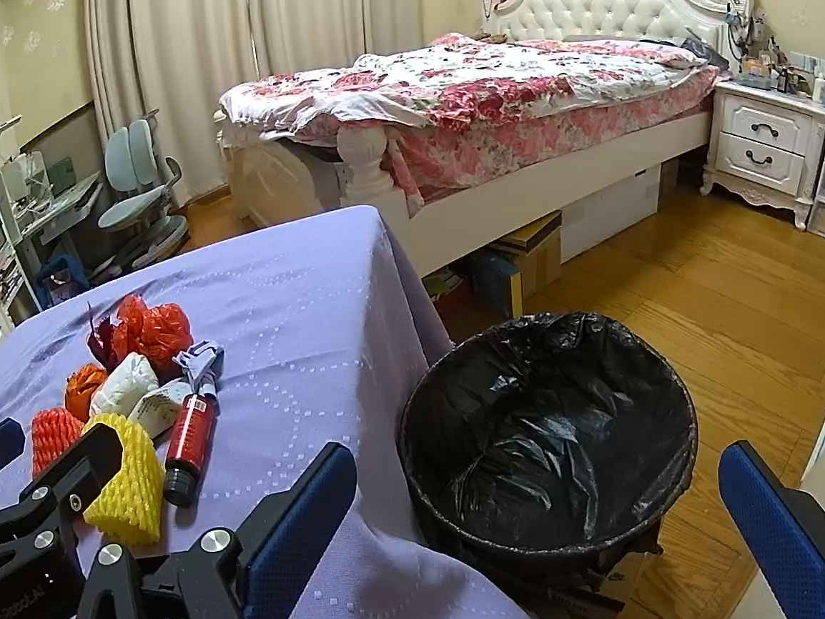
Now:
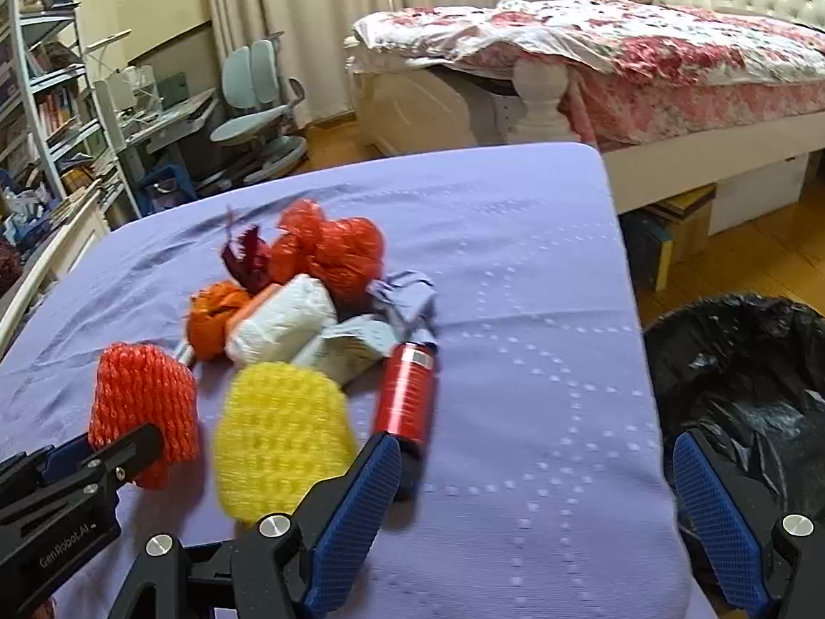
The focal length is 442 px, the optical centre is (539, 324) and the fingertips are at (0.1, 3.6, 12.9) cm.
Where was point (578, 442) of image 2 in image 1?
[293, 454]
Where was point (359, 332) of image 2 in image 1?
[166, 391]
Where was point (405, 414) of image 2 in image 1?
[186, 444]
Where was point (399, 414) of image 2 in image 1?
[182, 444]
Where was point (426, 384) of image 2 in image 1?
[201, 423]
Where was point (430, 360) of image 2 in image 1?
[206, 406]
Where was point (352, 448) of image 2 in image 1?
[155, 471]
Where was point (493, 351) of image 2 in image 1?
[253, 395]
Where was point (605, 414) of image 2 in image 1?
[313, 432]
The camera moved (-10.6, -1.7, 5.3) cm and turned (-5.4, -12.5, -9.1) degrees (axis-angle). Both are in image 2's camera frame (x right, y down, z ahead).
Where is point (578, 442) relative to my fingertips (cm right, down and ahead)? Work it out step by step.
In image 1: (293, 454)
Lens distortion: too large to triangulate
Depth: about 17.5 cm
Right of the camera = (x - centre x) * depth / focal length = (578 - 539) * 17.5 / 442 = 1.5 cm
Down from the camera = (y - centre y) * depth / focal length = (442 - 324) * 17.5 / 442 = 4.7 cm
Offset = (right, down, depth) - fingertips = (1.5, 4.7, 17.5) - (0.1, 3.6, 12.9) = (1.4, 1.1, 4.6) cm
Between the fingers? no
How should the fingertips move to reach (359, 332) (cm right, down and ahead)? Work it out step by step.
In image 1: (166, 391)
Lens distortion: too large to triangulate
Depth: about 20.3 cm
Right of the camera: about -8.8 cm
Down from the camera: about 0.4 cm
Offset = (right, down, depth) - fingertips = (-8.8, 0.4, 20.3) - (0.1, 3.6, 12.9) = (-8.9, -3.2, 7.4) cm
Between the fingers? no
